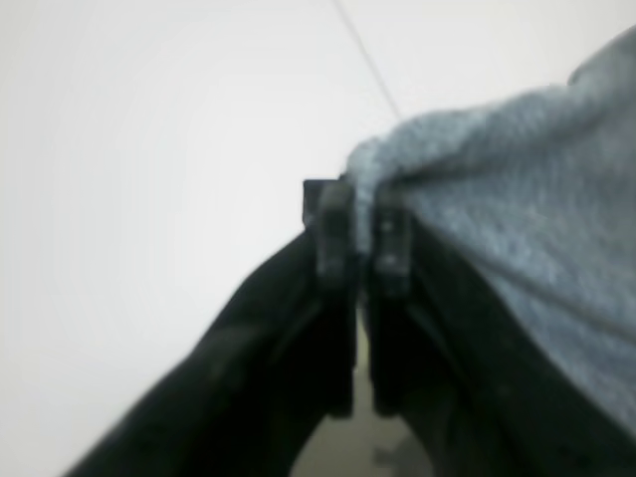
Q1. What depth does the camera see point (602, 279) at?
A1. Roughly 24.6 cm

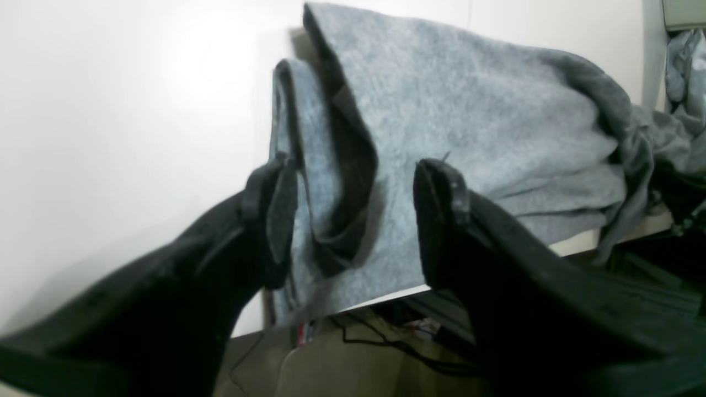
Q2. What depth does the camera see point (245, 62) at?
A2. Roughly 15.1 cm

